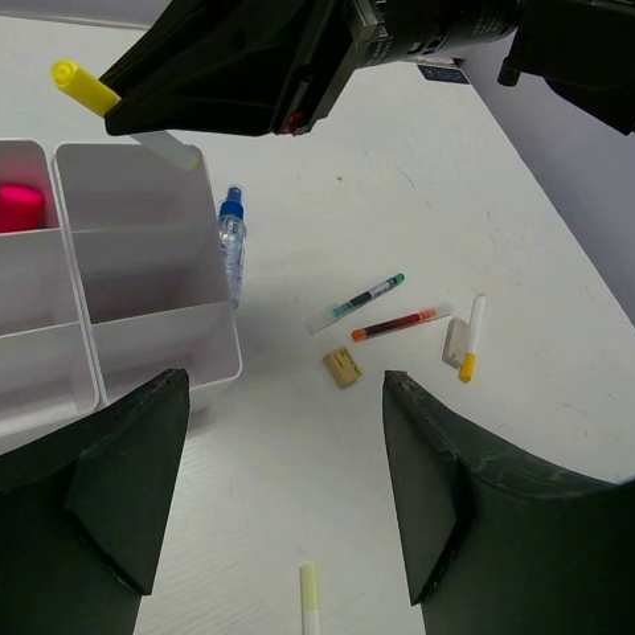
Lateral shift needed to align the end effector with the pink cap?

16.4 centimeters to the left

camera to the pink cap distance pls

around 30.5 centimeters

